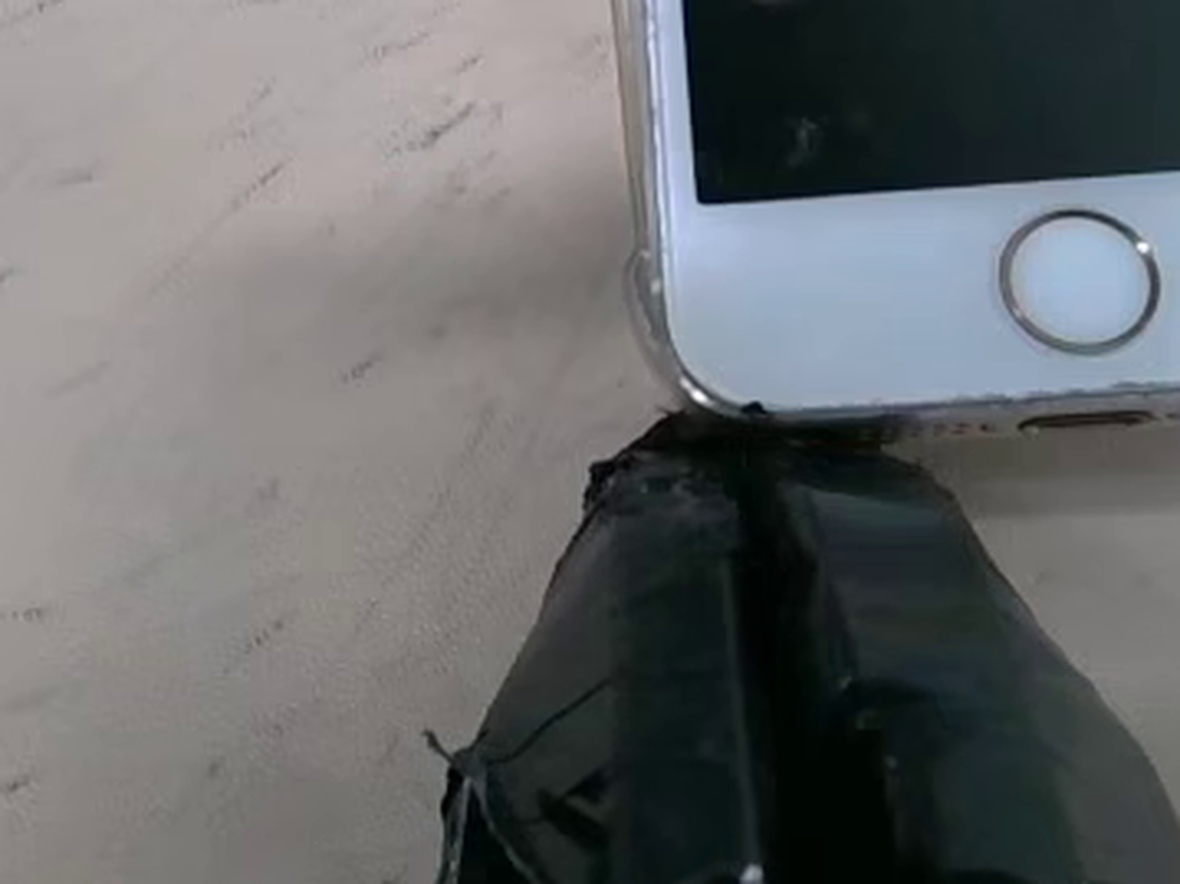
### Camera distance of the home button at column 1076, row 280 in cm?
~9.0 centimetres

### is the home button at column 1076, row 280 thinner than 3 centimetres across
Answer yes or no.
yes

